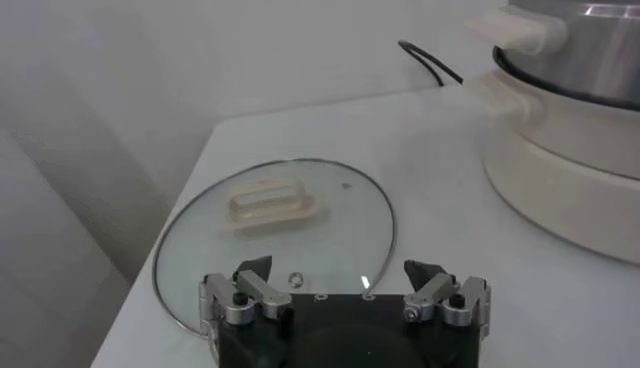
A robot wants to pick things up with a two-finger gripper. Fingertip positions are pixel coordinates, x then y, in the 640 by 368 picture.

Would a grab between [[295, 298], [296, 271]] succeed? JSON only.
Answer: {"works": true}

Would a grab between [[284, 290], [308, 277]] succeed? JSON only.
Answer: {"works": true}

